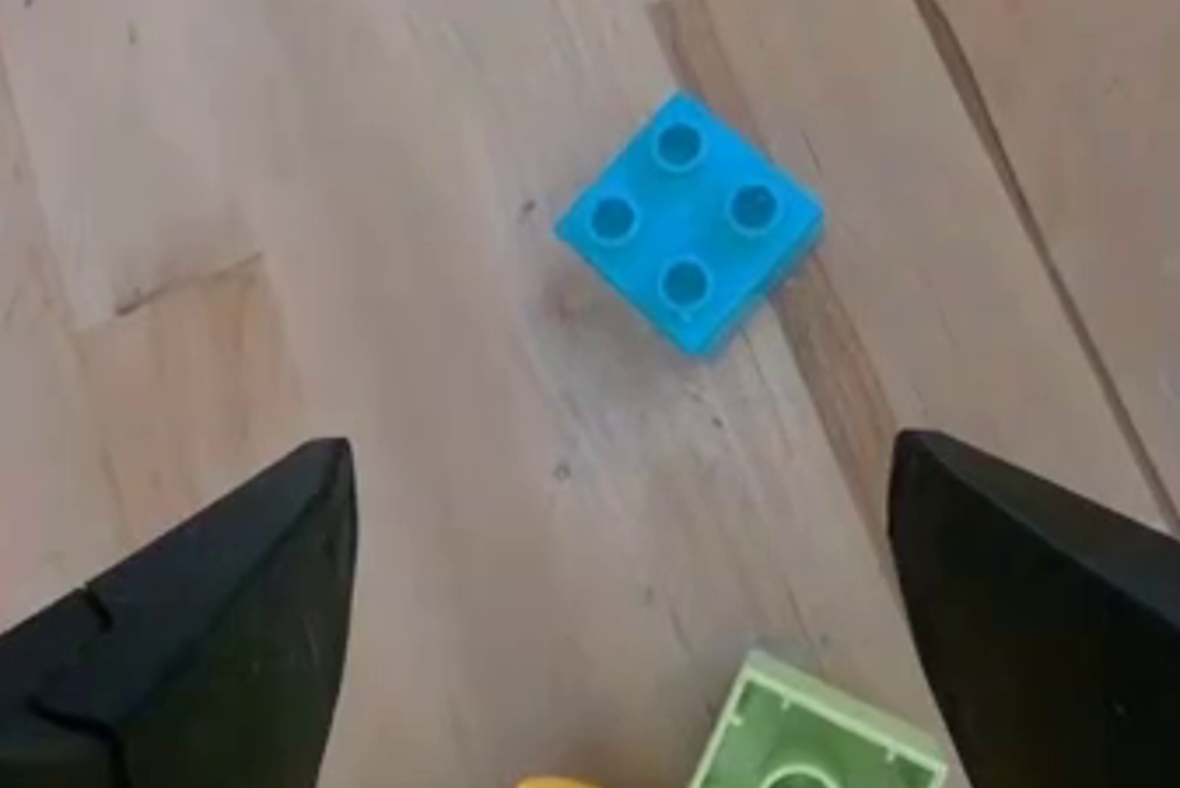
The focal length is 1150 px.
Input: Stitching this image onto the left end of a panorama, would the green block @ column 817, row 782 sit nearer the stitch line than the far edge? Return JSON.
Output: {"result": "yes"}
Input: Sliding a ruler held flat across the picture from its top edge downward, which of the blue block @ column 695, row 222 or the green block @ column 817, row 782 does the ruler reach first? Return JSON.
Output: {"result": "the blue block"}
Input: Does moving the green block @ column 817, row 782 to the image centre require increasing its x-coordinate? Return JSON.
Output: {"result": "no"}
